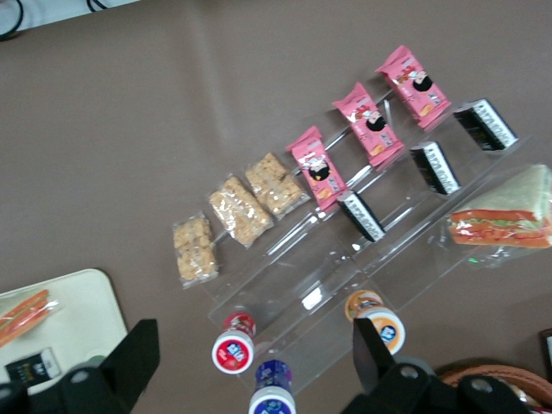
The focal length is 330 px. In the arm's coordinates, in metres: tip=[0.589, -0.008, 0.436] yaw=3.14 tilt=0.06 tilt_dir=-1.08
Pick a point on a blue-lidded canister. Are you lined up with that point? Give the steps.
Blue-lidded canister: pixel (272, 397)
Going straight down, the gripper lands at: (283, 218)
Gap right in the picture ≈ -0.010 m
Gap up in the picture ≈ -0.183 m
Picture right, in the arm's axes = (cos(yaw), sin(yaw)) = (cos(3.14), sin(3.14)) = (-1.000, 0.002)
Picture up, in the arm's axes = (-sin(yaw), cos(yaw)) = (-0.002, -1.000)
Move = gap right × picture right + gap up × picture up = -0.010 × (-1.000, 0.002) + (-0.183) × (-0.002, -1.000) = (0.010, 0.183) m
New position = tip + move = (0.589, -0.008) + (0.010, 0.183) = (0.599, 0.175) m
Length of the move = √(0.010² + 0.183²) = 0.183 m
Lined up (within 0.02 m)? 0.183 ≥ 0.02, so no
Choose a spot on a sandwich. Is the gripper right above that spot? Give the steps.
Sandwich: pixel (511, 215)
Going straight down, the gripper lands at: (283, 218)
Gap right in the picture ≈ 0.252 m
Gap up in the picture ≈ 0.024 m
Picture right, in the arm's axes = (cos(yaw), sin(yaw)) = (cos(3.14), sin(3.14)) = (-1.000, 0.002)
Picture up, in the arm's axes = (-sin(yaw), cos(yaw)) = (-0.002, -1.000)
Move = gap right × picture right + gap up × picture up = 0.252 × (-1.000, 0.002) + 0.024 × (-0.002, -1.000) = (-0.252, -0.023) m
New position = tip + move = (0.589, -0.008) + (-0.252, -0.023) = (0.337, -0.031) m
Length of the move = √((-0.252)² + (-0.023)²) = 0.253 m
Lined up (within 0.02 m)? 0.253 ≥ 0.02, so no
